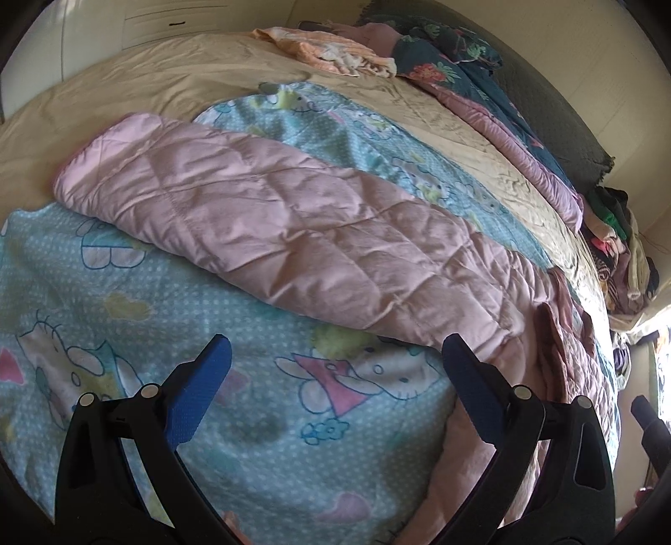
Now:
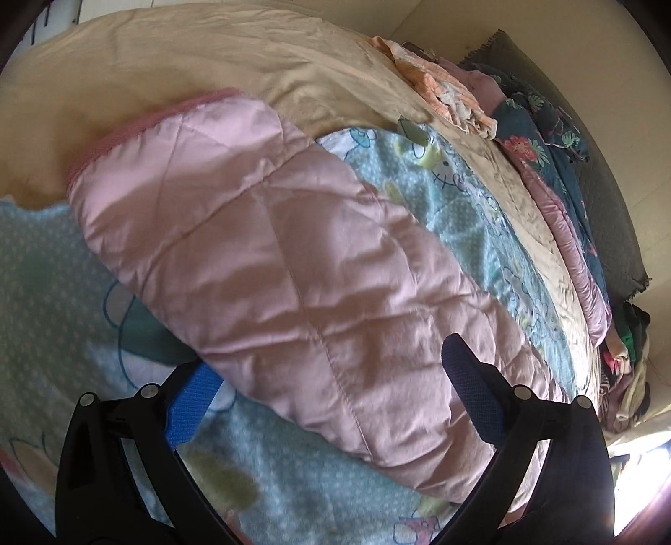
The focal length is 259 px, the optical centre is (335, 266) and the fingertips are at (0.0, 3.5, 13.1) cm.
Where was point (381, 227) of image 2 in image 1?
[222, 145]
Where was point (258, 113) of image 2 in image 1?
[145, 119]
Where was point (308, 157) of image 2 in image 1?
[174, 129]
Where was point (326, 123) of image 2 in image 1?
[197, 109]
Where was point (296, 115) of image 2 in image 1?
[176, 113]
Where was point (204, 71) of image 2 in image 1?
[114, 110]
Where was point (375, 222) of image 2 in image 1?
[217, 144]
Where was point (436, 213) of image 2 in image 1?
[297, 134]
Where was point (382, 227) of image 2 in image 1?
[223, 145]
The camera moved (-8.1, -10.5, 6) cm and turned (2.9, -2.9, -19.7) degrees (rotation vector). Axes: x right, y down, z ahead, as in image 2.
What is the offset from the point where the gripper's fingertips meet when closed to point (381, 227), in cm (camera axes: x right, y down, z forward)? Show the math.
In image 1: (222, 145)
Lens distortion: too large to triangulate
Depth by eye ~ 15.1 cm
Right of the camera = (x - centre x) * depth / focal length = (381 - 335) * 15.1 / 259 = 2.7 cm
Down from the camera = (y - centre y) * depth / focal length = (227 - 266) * 15.1 / 259 = -2.3 cm
From the fingertips = (right, down, depth) - fingertips = (2.7, -2.3, 15.1) - (0.0, 3.5, 13.1) = (2.7, -5.8, 2.0) cm
Between the fingers? no
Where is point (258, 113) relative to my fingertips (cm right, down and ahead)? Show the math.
In image 1: (145, 119)
Lens distortion: too large to triangulate
Depth by eye ~ 14.9 cm
Right of the camera ~ -5.2 cm
Down from the camera ~ -10.5 cm
From the fingertips = (right, down, depth) - fingertips = (-5.2, -10.5, 14.9) - (0.0, 3.5, 13.1) = (-5.2, -14.0, 1.8) cm
Between the fingers? no
